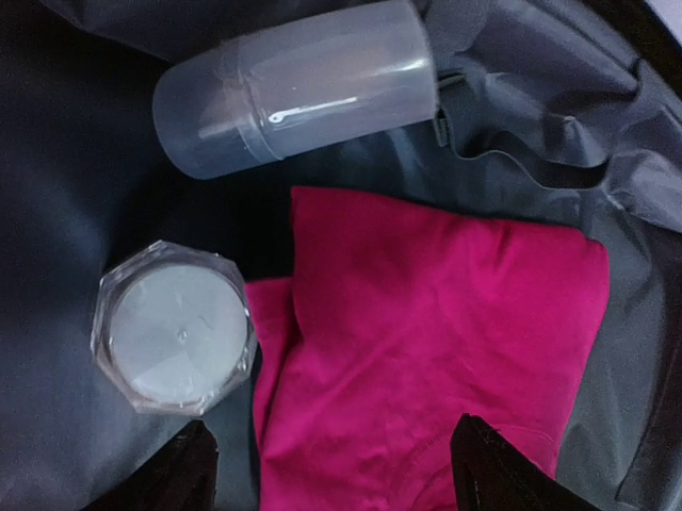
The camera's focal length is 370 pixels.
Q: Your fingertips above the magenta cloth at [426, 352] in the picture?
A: no
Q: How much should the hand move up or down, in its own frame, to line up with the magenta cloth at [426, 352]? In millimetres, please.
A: down: 27
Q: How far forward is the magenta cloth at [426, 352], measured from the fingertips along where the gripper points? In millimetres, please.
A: 67
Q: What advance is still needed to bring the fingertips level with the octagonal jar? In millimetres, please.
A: 37
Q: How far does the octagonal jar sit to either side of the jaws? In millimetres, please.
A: left: 59
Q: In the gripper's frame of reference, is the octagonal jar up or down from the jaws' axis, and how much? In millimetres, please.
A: up: 5
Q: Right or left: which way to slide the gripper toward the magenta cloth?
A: right
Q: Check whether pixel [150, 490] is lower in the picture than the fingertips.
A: yes
